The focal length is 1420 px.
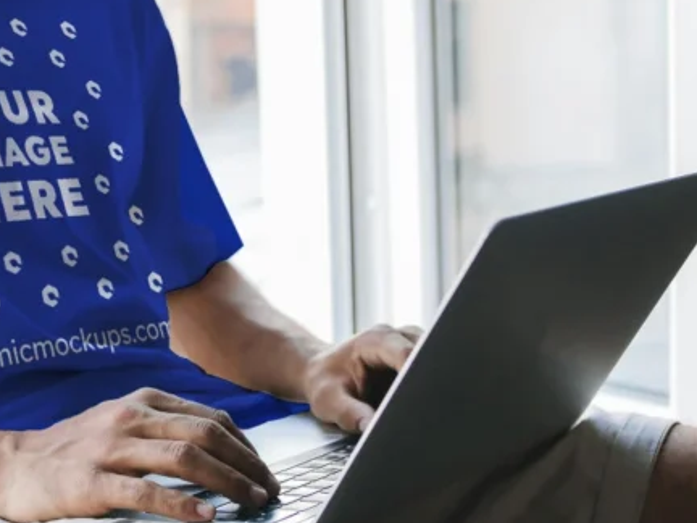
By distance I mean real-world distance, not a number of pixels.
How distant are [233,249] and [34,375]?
1.23ft

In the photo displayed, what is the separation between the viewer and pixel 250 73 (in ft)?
8.34

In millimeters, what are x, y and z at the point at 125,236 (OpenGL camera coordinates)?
(-203, 23, -1275)

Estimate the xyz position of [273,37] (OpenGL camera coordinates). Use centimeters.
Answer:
(-14, 41, -260)

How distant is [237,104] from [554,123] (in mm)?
551

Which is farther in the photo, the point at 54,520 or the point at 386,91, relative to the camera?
the point at 386,91

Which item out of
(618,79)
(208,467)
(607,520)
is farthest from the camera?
(618,79)

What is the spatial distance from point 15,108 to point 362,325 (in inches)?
58.5

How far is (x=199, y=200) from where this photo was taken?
1.45 meters

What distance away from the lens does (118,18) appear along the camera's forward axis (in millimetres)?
1376

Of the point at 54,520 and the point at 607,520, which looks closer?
the point at 54,520

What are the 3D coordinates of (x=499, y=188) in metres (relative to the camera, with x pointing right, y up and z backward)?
(0.27, 0.13, -2.62)

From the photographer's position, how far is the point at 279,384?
1.37m

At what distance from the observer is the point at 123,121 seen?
1.32 metres

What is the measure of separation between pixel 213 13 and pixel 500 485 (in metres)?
1.50

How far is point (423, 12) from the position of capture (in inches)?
98.9

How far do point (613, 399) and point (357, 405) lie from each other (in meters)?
1.24

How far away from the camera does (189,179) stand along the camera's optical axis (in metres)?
1.45

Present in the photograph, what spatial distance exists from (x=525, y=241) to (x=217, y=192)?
2.18 ft

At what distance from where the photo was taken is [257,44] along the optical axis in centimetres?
257

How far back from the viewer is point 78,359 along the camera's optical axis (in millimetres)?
1171

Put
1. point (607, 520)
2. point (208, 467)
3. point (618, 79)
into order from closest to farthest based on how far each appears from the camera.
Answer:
point (208, 467)
point (607, 520)
point (618, 79)

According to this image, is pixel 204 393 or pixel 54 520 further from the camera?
pixel 204 393
